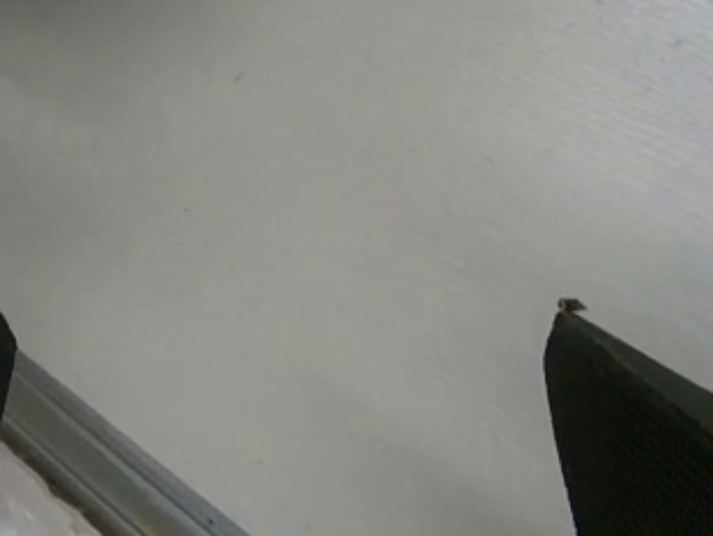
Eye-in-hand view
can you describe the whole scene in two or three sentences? most of the view is a plain, light grey surface with a few tiny specks and a soft shine toward the upper right. a dark, tapered finger pokes in from the lower right with a small dark bit at its tip, and part of another dark shape shows at the left edge. a grey rail or track runs diagonally across the bottom left corner.
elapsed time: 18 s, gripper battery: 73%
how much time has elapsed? 18 seconds
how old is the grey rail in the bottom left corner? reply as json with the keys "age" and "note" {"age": null, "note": "can't tell the rail's age from a photo"}
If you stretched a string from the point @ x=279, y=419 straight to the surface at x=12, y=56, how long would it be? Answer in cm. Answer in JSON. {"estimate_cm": 26.3}
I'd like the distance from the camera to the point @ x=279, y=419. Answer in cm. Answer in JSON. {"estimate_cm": 44.3}
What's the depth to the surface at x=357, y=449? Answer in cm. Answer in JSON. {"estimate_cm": 42.4}
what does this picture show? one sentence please it's a close view of a mostly bare, pale grey-white surface, with a dark gripper finger at the lower right and a grey metal-looking rail at the lower left.
